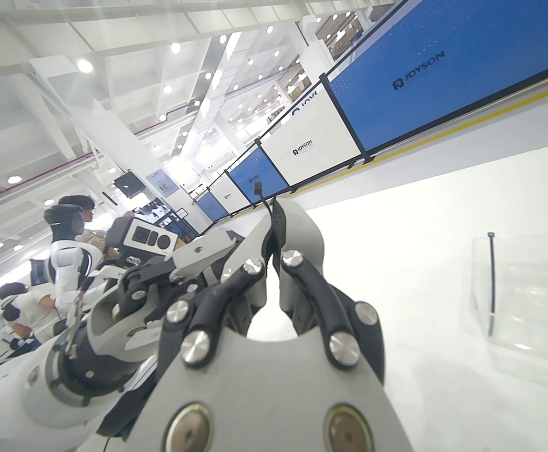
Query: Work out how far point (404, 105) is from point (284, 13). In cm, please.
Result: about 407.7 centimeters
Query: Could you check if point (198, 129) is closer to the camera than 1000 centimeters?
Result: yes
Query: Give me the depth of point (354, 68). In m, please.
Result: about 1.857 meters
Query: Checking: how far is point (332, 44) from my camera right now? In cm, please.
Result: about 505.9 centimeters
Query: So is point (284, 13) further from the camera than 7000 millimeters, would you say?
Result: no
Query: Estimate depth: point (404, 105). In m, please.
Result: about 1.826 meters
